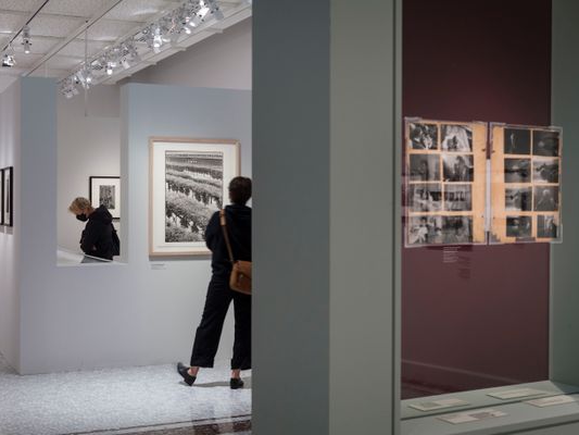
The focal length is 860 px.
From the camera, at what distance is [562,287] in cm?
396

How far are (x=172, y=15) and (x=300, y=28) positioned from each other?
8757 millimetres

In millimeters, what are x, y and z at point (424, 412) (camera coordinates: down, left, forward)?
(787, -544, 3491)

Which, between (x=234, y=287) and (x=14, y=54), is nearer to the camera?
(x=234, y=287)

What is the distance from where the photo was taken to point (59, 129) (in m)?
15.5

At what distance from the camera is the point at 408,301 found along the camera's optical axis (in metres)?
3.42

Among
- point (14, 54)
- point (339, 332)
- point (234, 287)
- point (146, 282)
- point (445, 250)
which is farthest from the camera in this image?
point (14, 54)

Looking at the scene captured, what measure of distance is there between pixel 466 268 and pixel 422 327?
1.16 feet

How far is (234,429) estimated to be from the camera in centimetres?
621

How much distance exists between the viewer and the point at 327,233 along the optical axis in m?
2.96

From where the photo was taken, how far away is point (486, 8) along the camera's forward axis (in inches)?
148

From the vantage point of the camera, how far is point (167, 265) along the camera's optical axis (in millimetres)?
8968

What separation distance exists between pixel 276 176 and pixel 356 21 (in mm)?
665

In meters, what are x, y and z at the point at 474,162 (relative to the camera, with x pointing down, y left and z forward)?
(-0.23, -0.77, 3.61)

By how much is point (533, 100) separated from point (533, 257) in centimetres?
71

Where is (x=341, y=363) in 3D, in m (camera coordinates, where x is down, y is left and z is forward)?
(0.51, -0.18, 3.00)

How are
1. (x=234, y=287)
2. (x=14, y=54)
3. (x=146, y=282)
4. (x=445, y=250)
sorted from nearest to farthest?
(x=445, y=250) → (x=234, y=287) → (x=146, y=282) → (x=14, y=54)

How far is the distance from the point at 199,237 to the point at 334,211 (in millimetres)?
6254

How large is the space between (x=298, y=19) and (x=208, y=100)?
6.13 m

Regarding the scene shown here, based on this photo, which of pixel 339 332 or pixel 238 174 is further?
pixel 238 174

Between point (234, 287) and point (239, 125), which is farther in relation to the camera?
point (239, 125)

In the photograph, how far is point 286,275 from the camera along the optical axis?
3.24m

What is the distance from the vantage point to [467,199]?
3.57 meters
